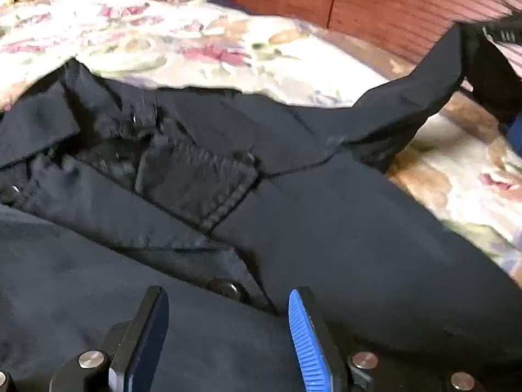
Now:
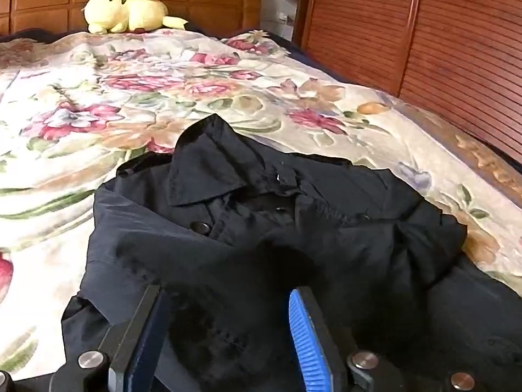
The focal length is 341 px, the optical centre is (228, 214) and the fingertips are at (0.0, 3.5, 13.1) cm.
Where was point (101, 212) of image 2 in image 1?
out of view
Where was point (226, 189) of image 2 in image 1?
[52, 140]
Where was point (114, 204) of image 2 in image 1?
out of view
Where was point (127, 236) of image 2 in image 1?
out of view
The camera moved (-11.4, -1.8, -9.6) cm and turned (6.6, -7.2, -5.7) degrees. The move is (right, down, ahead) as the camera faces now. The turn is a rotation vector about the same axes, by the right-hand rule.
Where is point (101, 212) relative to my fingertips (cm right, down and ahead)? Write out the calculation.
In image 1: out of view, so can't triangulate
Depth ~ 31.8 cm
Right of the camera ~ -12.5 cm
Down from the camera ~ -0.2 cm
From the fingertips = (right, down, depth) - fingertips = (-12.5, -0.2, 31.8) - (0.0, 3.5, 13.1) = (-12.5, -3.7, 18.7) cm
If I closed now, would that point be between the fingertips? no
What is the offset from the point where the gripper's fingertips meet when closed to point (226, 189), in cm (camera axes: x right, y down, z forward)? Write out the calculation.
In image 1: (52, 140)
Lens distortion: too large to triangulate
Depth ~ 39.1 cm
Right of the camera = (x - centre x) * depth / focal length = (226 - 228) * 39.1 / 341 = -0.2 cm
Down from the camera = (y - centre y) * depth / focal length = (189 - 214) * 39.1 / 341 = -2.9 cm
From the fingertips = (right, down, depth) - fingertips = (-0.2, -2.9, 39.1) - (0.0, 3.5, 13.1) = (-0.2, -6.4, 26.0) cm
If I closed now, would that point be between the fingertips? no
